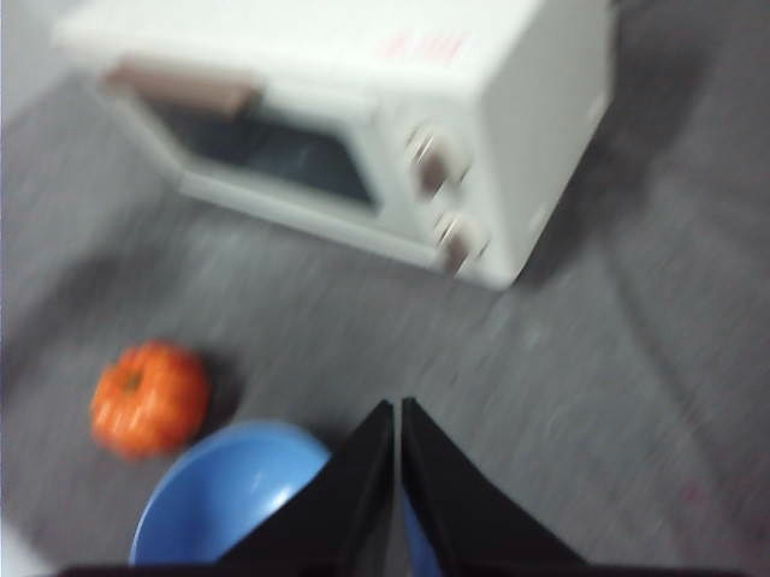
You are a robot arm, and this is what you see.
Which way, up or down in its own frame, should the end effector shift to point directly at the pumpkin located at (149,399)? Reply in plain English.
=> In the gripper frame, the vertical direction toward the pumpkin located at (149,399) is down.
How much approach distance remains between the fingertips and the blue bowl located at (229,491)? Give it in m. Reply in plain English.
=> Along where the gripper points, the separation between its tips and the blue bowl located at (229,491) is 0.190 meters.
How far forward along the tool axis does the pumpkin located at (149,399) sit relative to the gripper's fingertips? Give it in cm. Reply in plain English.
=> Projected onto the approach axis, the distance from the fingertips to the pumpkin located at (149,399) comes to 22.7 centimeters.
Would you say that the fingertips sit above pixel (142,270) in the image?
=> No.
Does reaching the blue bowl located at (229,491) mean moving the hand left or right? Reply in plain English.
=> The blue bowl located at (229,491) lies to the gripper's left.
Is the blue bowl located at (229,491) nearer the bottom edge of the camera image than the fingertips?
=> Yes.
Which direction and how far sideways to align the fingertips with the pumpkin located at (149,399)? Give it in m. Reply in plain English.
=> The off-center distance of the pumpkin located at (149,399) from the gripper centerline is 0.174 meters to the left.
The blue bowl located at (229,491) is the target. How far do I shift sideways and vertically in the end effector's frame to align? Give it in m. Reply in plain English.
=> Aligning the claw with the blue bowl located at (229,491) in the tool frame takes 0.113 meters to the left and 0.191 meters down.
